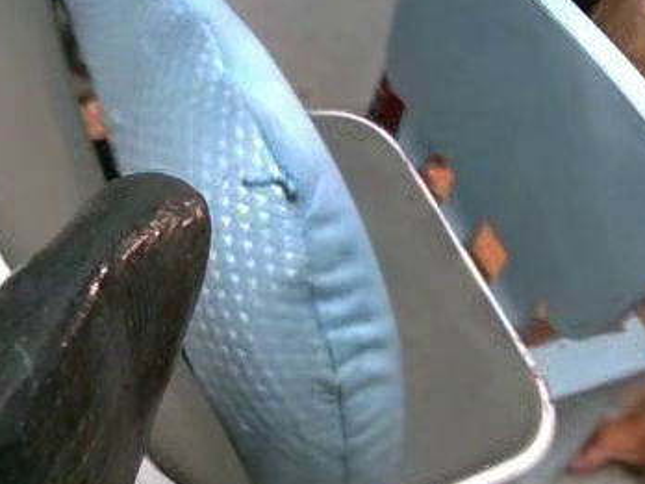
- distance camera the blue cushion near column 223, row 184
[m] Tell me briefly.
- I'd say 0.264 metres.
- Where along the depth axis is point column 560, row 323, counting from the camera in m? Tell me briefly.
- Somewhere near 0.611 metres.
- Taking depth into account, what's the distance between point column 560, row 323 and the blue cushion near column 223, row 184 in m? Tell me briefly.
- Estimated: 0.426 metres.
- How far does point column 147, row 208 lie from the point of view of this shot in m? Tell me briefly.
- Estimated at 0.088 metres.
